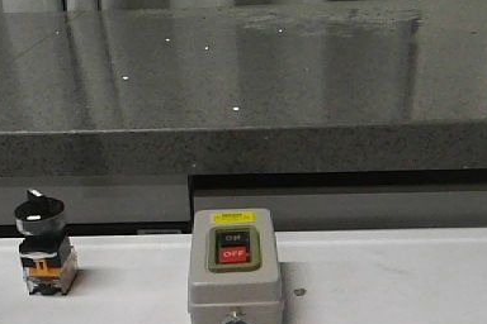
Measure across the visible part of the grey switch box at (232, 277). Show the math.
True size ≈ 5.8 cm
Opposite edges: (188, 279), (283, 275)
Size in pixels = √((283 - 188)² + (279 - 275)²) = 95 px
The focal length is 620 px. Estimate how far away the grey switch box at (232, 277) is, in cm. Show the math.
Depth = focal length · true size / size in pixels = 620 · 5.8 / 95 = 37.9 cm
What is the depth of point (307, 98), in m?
0.55
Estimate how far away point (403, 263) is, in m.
0.48
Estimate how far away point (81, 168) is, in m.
0.50
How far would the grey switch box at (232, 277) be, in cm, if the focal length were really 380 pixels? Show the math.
Depth = focal length · true size / size in pixels = 380 · 5.8 / 95 = 23.2 cm
